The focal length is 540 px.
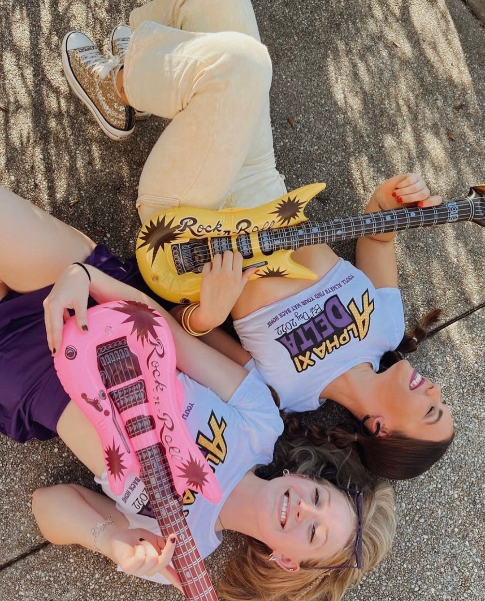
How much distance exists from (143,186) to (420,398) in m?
1.33

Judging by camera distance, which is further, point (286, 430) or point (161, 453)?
point (286, 430)

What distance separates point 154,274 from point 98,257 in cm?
22

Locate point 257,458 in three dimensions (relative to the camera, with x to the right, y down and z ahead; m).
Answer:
(0.06, 0.61, 2.09)

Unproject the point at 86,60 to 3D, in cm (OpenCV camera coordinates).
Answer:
(-66, -102, 227)

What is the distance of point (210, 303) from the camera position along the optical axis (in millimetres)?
1982

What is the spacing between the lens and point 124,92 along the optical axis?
6.87 ft

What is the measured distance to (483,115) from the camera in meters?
2.75

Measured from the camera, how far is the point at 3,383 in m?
1.89

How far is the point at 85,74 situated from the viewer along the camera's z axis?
2262mm

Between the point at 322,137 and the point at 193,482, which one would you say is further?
the point at 322,137

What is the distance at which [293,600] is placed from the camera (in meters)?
2.09

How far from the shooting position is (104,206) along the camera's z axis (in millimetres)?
2393

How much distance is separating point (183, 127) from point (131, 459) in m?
1.17

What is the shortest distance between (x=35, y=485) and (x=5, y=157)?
4.61 feet

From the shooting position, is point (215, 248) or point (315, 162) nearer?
point (215, 248)

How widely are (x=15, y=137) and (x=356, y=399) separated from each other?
1.83 meters

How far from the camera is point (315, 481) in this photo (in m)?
2.01

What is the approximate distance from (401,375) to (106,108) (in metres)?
1.64

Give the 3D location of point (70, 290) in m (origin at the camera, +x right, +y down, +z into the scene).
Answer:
(-0.56, -0.03, 1.76)

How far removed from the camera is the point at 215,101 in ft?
6.11
